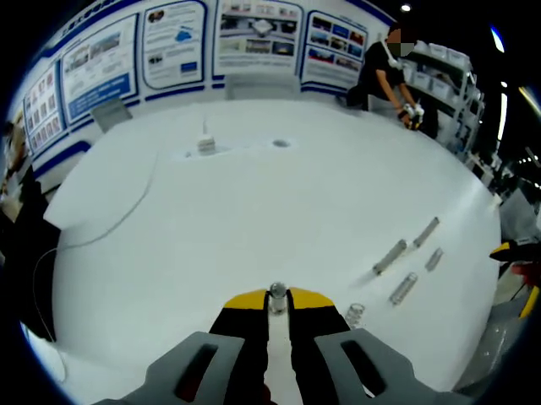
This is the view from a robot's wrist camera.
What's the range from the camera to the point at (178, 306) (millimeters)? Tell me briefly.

The point at (178, 306) has a depth from the camera of 141mm.

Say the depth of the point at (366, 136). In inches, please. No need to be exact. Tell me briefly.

The point at (366, 136) is at a depth of 22in.

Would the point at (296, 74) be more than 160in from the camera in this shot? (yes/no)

No

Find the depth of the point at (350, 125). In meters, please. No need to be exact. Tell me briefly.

Measured from the camera, the point at (350, 125) is 0.63m away.

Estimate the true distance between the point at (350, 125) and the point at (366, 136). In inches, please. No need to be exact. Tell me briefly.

The distance separating the point at (350, 125) and the point at (366, 136) is roughly 4in.

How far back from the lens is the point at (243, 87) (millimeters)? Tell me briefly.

In this image, the depth of the point at (243, 87) is roughly 773mm.

